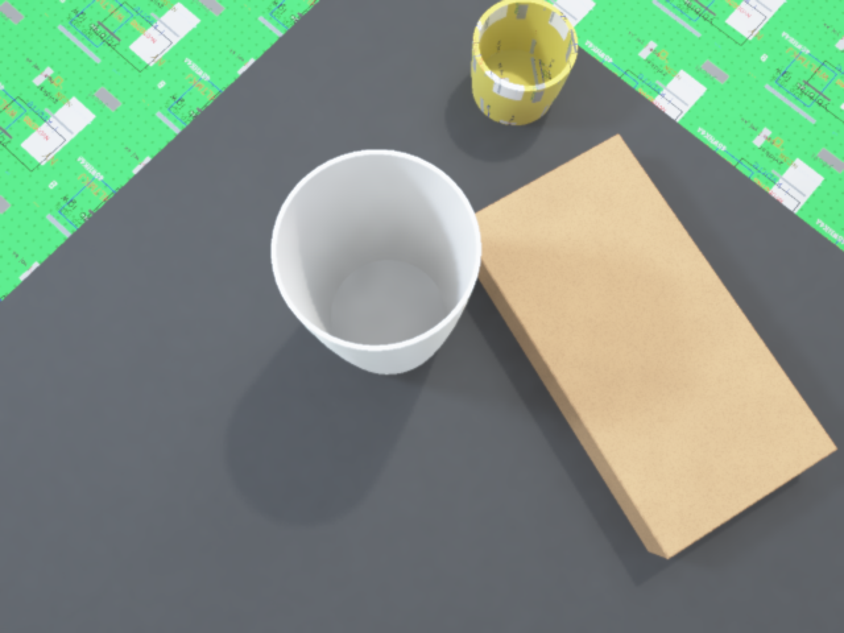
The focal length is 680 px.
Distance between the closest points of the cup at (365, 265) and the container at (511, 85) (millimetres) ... 100
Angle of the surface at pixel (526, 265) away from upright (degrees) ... 90
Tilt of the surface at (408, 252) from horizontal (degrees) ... 85
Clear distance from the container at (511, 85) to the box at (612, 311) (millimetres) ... 40
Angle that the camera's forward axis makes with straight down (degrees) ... 12
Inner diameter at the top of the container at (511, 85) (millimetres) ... 54
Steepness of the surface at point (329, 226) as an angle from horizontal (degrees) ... 87
